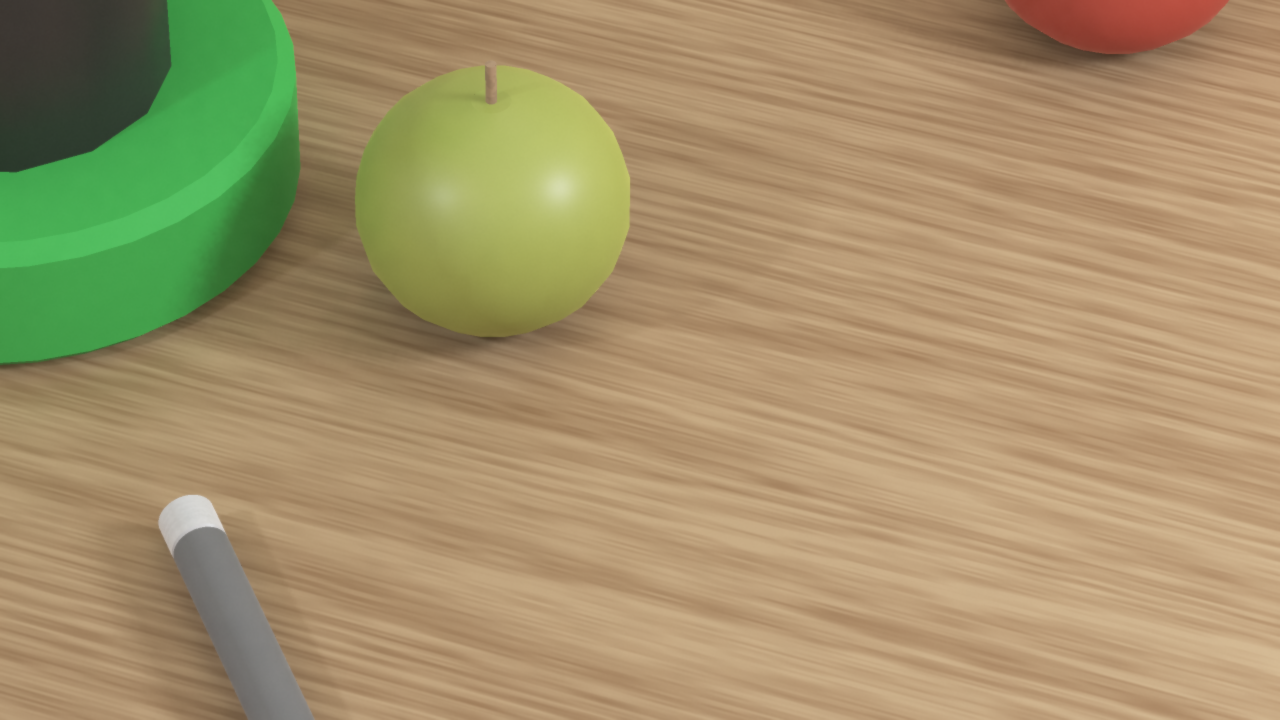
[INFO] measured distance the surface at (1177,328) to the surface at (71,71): 25.2 cm
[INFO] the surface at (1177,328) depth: 118.0 cm
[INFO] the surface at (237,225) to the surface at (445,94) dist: 5.9 cm
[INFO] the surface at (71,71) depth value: 115.4 cm
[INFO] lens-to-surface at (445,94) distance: 115.4 cm
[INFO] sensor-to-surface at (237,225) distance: 117.6 cm
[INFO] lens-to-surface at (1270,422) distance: 115.6 cm
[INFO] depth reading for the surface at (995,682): 109.4 cm
